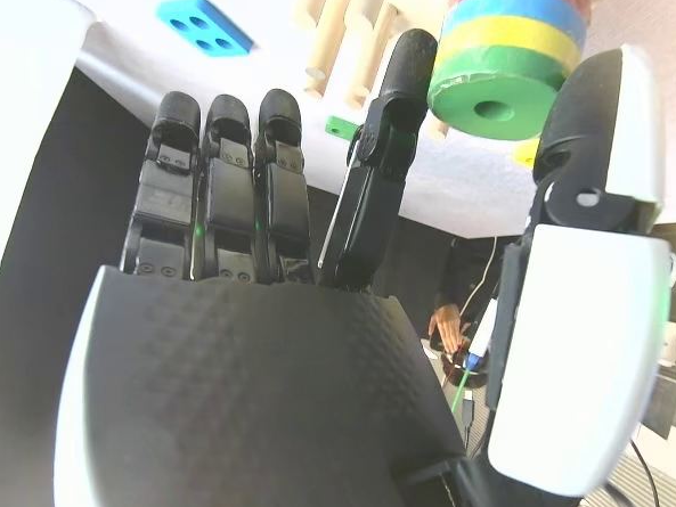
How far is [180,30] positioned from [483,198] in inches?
13.67

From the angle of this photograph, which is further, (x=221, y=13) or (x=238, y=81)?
(x=238, y=81)

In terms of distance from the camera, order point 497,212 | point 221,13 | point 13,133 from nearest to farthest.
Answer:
point 221,13 < point 13,133 < point 497,212

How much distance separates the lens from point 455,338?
4.712 feet

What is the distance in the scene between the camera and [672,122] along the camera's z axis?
205 mm

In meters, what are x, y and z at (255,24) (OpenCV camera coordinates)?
(-0.049, -0.138, 0.236)

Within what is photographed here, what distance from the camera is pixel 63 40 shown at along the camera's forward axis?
0.292 metres

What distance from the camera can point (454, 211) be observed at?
0.546 meters

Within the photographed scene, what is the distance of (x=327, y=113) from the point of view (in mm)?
349

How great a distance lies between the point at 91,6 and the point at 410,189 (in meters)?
0.371

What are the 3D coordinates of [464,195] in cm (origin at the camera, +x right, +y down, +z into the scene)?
(15.5, -7.1, 46.2)

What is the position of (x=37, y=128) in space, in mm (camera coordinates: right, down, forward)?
(-251, -105, 326)

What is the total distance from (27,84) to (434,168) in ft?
1.178

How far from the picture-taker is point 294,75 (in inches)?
11.46

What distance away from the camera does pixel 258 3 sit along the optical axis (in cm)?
21.5

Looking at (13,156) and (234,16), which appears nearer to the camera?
(234,16)

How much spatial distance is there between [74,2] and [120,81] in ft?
0.551

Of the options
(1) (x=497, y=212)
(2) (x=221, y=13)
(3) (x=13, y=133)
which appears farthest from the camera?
(1) (x=497, y=212)

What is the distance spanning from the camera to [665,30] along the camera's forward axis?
0.148 meters

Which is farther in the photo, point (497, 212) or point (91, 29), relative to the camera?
point (497, 212)

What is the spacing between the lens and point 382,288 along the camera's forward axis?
1022 mm

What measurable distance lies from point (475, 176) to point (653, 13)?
24.5cm
